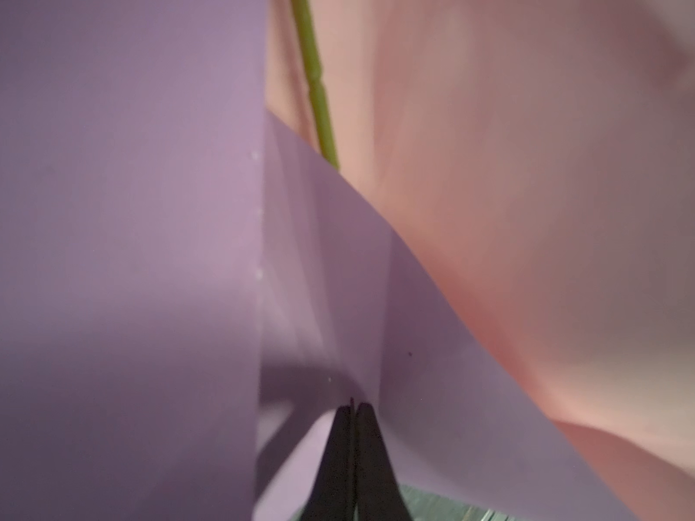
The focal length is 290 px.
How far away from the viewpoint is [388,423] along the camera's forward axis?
109 mm

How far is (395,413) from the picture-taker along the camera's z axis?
0.359 ft

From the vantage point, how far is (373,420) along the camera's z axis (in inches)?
3.35

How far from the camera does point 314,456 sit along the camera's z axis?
74 mm

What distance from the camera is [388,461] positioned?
72 millimetres

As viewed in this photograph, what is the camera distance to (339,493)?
61mm

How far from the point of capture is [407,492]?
145 millimetres

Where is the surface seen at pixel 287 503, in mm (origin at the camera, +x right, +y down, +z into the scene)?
(-12, 46, 60)

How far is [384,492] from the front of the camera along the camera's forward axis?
6.2 centimetres

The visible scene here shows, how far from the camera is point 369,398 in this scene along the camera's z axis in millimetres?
105
